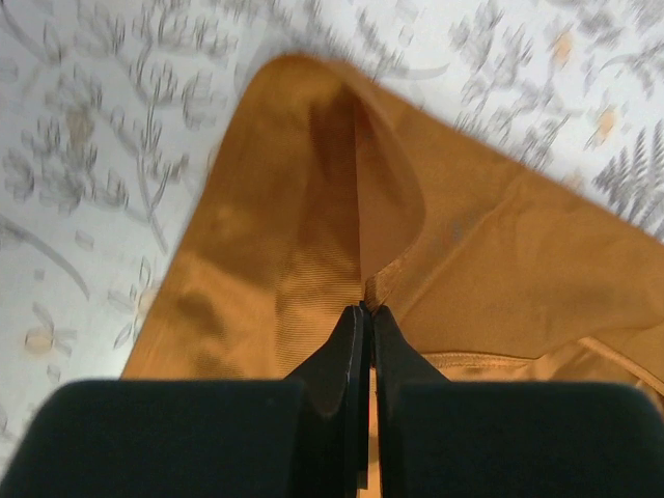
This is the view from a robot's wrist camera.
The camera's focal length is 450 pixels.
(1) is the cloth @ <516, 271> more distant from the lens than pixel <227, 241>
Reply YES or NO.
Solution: YES
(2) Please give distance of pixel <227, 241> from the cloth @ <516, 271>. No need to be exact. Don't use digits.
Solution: one hundred fifty-seven millimetres
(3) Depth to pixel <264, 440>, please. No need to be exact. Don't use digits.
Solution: thirty-two millimetres
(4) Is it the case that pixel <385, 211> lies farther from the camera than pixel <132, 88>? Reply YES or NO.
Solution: YES
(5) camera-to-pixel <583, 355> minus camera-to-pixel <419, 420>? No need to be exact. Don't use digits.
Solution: two hundred fifty-two millimetres
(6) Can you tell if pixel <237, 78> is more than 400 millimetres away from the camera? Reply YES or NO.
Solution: NO
